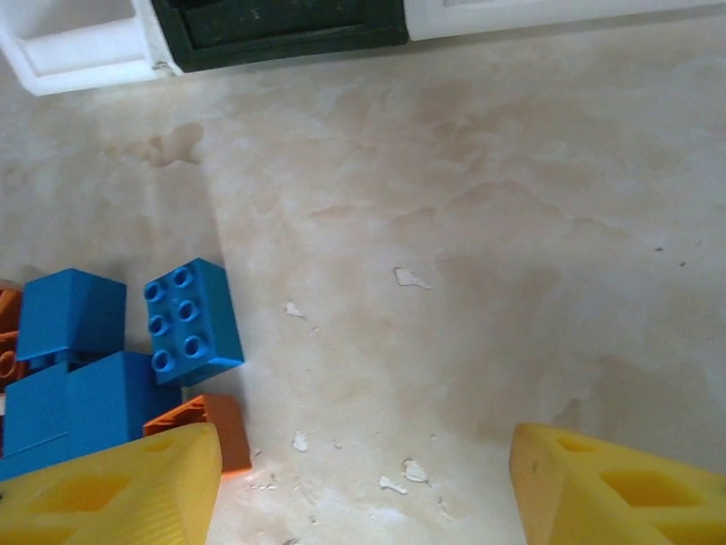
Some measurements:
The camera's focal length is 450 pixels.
[request] Were the blue brick seen at (36, 402) swapped with the blue lego seen at (193, 324), would the blue brick seen at (36, 402) move toward the left side of the frame?
[reply] no
[request] Which edge should a side-to-side scan start from, right or left, if the blue brick seen at (36, 402) is meant to come ahead of the blue lego seen at (193, 324)?
[reply] left
